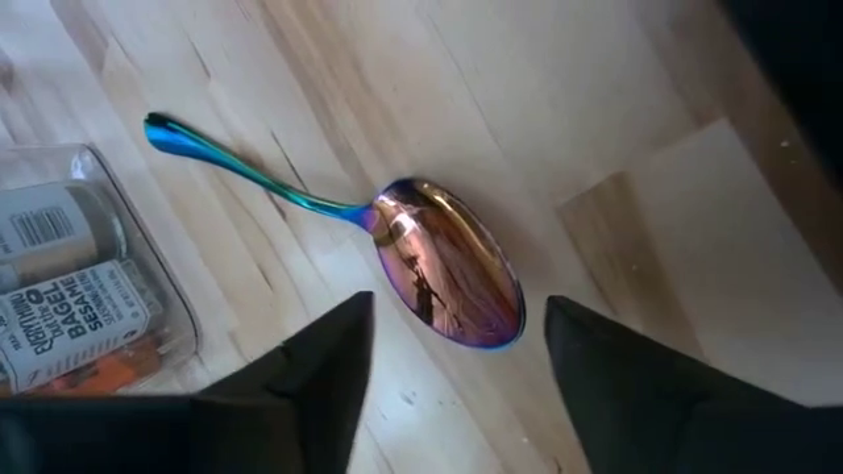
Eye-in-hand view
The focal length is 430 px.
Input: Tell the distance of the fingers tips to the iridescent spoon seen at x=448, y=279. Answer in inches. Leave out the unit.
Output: 0.4
